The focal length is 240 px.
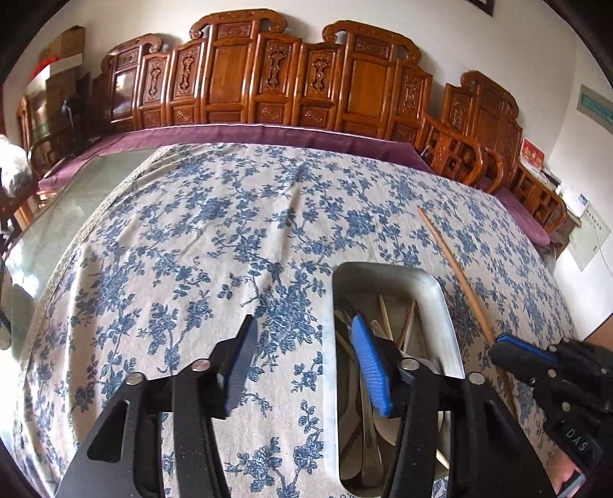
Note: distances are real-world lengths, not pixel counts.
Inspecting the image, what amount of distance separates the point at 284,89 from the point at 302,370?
1.19 metres

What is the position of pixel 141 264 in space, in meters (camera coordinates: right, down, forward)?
(-0.216, 0.004, 0.254)

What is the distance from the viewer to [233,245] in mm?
296

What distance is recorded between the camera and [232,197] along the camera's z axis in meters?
0.37

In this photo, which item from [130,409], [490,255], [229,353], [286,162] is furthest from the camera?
[286,162]

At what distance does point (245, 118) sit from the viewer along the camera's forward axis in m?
1.01

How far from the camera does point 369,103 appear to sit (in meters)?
0.96

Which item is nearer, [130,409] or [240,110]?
[130,409]

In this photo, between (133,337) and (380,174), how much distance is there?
548mm

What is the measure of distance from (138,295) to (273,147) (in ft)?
1.48

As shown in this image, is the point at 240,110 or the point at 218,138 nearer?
the point at 218,138

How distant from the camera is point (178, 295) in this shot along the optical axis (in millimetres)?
235

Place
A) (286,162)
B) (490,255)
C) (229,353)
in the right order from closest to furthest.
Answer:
(229,353)
(490,255)
(286,162)

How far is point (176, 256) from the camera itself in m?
0.27

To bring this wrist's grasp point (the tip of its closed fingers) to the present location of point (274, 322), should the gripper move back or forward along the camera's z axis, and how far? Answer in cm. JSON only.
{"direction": "forward", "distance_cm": 10.2}

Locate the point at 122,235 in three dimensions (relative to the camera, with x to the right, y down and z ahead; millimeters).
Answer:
(-280, -40, 279)

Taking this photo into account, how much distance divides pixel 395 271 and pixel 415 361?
17.0cm

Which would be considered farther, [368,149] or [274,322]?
[368,149]

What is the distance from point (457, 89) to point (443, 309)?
4.598ft

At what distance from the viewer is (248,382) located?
0.19 meters

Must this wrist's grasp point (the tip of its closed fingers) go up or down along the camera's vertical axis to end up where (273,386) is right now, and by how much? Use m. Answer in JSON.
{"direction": "down", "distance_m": 0.078}

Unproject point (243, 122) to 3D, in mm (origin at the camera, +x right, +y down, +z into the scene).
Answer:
(-317, -704, 1024)

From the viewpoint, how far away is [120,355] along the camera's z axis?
17.3 cm

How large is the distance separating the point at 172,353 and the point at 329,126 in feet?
3.85

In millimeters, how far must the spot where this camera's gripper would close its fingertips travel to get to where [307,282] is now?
142

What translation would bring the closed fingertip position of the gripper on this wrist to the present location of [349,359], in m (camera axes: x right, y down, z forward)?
(0.043, 0.061, 0.082)

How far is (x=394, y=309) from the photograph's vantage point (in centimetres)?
25.7
